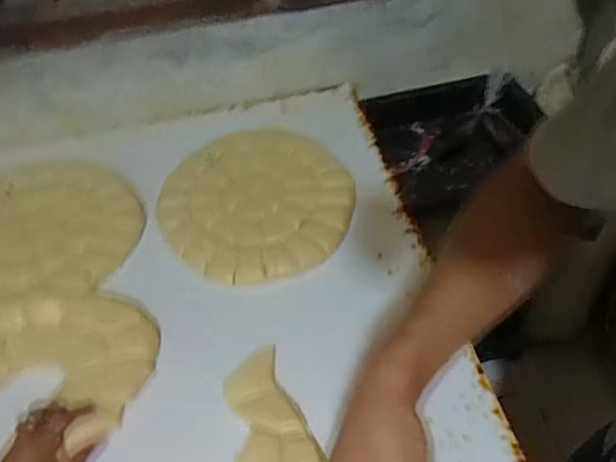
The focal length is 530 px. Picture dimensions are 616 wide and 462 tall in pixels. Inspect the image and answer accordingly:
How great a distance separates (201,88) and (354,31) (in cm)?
29.3

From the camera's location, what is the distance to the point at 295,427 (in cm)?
58.6

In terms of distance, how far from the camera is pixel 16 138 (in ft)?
3.400

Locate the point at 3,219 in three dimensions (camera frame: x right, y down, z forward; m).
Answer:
(-0.443, -0.016, 0.851)

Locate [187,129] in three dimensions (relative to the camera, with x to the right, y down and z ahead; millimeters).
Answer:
(-223, -192, 1044)

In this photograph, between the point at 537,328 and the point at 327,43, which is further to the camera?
the point at 327,43

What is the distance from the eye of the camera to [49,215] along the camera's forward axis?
0.847 metres

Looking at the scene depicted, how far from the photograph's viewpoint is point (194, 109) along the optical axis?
998 mm

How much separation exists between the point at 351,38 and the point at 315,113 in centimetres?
15.1

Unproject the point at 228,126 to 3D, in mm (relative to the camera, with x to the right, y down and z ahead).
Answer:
(-147, -199, 1041)

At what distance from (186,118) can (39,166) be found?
252 mm

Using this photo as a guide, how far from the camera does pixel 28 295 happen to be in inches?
29.03

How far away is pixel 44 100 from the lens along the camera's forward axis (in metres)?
0.975

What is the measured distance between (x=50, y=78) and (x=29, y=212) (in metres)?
0.234

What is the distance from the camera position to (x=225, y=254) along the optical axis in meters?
0.737

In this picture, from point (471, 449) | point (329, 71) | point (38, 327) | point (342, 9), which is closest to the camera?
point (471, 449)

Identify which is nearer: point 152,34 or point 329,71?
point 152,34

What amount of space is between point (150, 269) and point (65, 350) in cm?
14.2

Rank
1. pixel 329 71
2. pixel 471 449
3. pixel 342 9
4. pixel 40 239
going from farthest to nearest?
pixel 329 71 > pixel 342 9 > pixel 40 239 > pixel 471 449

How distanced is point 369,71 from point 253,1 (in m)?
0.251

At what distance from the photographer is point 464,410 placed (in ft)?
1.897

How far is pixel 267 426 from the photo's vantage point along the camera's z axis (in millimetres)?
585
